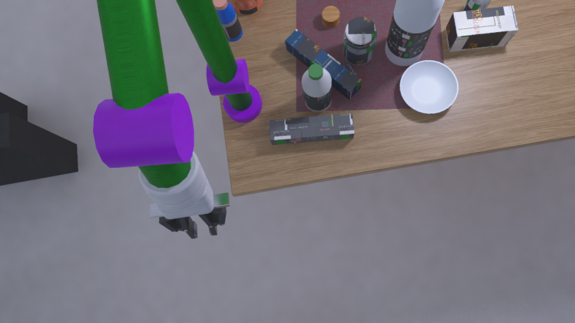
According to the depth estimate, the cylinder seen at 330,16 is 1.07 m from the camera.
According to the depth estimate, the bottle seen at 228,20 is 1.02 m from the camera.
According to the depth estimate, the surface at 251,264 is 1.74 m from the camera.
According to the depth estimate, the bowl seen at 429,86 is 1.03 m from the camera.
